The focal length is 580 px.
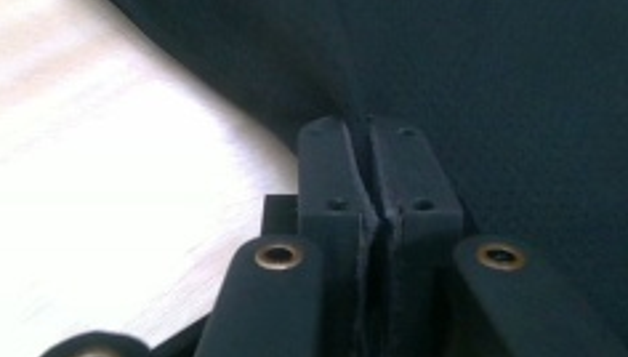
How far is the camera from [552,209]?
0.12 meters

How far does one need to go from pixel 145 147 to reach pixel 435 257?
0.07 m

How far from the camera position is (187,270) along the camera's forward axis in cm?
11.7

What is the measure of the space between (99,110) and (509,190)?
88 millimetres

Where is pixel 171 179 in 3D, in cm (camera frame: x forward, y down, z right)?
(12.2, 0.0, -3.0)

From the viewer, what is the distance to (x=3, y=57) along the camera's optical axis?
0.405 ft

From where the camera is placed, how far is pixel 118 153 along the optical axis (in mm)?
122

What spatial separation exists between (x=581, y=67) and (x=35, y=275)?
5.14 inches

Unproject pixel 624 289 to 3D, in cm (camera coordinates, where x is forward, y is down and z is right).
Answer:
(11.4, 2.1, 5.9)

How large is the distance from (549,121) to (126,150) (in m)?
0.09

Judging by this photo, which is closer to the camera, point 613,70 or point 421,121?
point 421,121

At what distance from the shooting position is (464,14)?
0.457 feet

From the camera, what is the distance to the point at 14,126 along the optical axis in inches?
4.68

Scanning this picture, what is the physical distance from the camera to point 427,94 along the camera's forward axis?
0.13 meters

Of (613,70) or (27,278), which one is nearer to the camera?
(27,278)

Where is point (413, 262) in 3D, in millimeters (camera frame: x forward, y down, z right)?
(79, 11, 13)

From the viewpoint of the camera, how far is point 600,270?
11.4 centimetres

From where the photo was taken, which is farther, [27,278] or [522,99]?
[522,99]

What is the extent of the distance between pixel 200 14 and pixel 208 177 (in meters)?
0.04

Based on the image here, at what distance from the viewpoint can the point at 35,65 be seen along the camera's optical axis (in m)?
0.12

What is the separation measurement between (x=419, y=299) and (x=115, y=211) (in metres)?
0.07
